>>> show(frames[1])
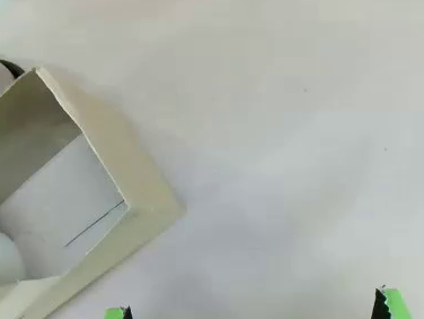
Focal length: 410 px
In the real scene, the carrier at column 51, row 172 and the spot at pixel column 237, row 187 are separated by 129 mm, point to point.
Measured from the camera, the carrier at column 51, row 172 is 268 mm away.
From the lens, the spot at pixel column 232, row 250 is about 236 mm away.
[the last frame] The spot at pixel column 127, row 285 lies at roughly 245 mm from the camera.
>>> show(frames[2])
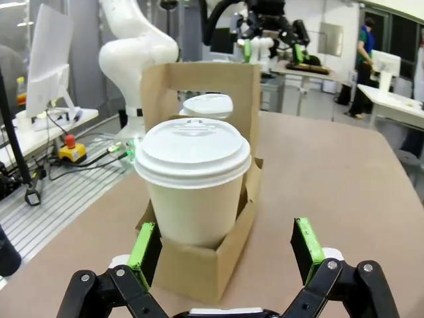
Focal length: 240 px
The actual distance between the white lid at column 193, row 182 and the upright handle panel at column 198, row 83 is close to 99 mm.
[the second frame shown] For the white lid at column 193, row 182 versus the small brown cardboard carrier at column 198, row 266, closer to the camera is the white lid.
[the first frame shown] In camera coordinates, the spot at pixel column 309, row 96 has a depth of 242 mm.
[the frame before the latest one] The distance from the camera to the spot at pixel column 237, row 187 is 242 mm.
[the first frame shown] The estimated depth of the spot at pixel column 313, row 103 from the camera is 241 mm.
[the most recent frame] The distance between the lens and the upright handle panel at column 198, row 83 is 207 mm.
